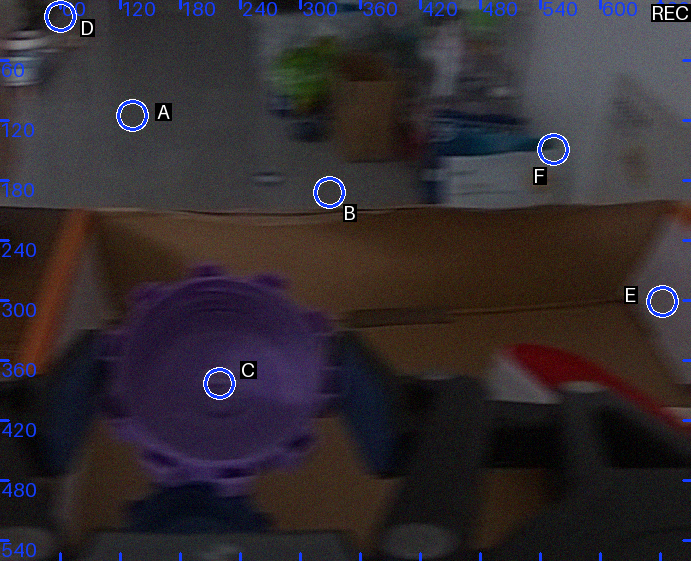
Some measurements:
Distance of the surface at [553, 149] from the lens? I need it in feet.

It's roughly 5.2 feet from the lens.

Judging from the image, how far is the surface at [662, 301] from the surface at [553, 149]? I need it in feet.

They're about 4.3 feet apart.

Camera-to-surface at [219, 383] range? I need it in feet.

Depth: 0.5 feet.

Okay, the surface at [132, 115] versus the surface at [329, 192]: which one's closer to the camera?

The nearer one is the surface at [329, 192].

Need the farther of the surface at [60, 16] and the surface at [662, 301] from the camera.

Farther: the surface at [60, 16]

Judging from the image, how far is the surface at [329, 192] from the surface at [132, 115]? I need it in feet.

Roughly 2.9 feet.

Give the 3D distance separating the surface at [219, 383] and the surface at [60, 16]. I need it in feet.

Roughly 12.1 feet.

